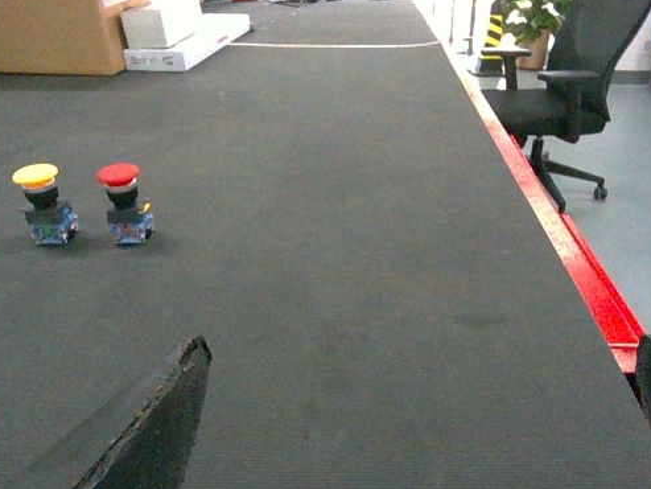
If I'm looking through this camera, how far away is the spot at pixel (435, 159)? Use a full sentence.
The spot at pixel (435, 159) is at a depth of 753 mm.
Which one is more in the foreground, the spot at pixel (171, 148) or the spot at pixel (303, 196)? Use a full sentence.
Of the spot at pixel (171, 148) and the spot at pixel (303, 196), the camera is closer to the spot at pixel (303, 196).
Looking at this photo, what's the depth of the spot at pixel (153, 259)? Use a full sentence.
The estimated depth of the spot at pixel (153, 259) from the camera is 535 mm.
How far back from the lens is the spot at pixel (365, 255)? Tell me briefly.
The depth of the spot at pixel (365, 255) is 532 mm.
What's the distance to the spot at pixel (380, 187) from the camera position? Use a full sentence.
The spot at pixel (380, 187) appears at a camera distance of 675 mm.
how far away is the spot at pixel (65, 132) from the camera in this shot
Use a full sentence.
The spot at pixel (65, 132) lies at roughly 881 mm from the camera.
